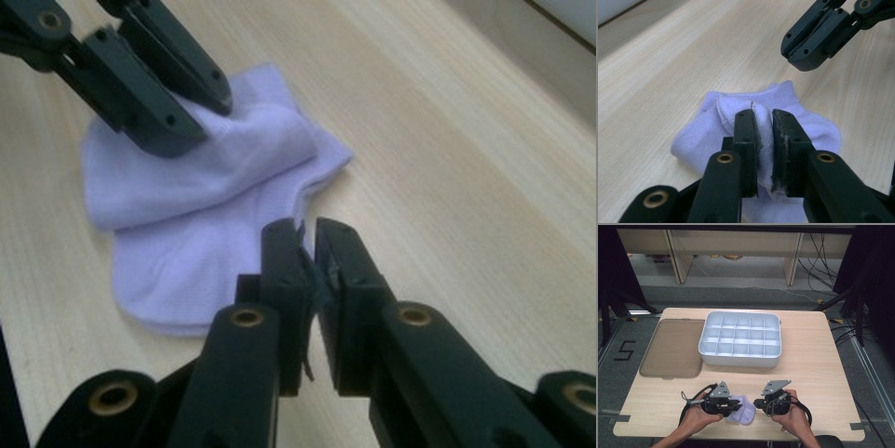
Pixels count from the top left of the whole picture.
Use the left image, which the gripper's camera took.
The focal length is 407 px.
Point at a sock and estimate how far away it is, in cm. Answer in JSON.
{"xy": [181, 200], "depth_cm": 14.0}
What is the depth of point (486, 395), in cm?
4.8
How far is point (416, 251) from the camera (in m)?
0.146
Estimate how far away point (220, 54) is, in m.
0.195
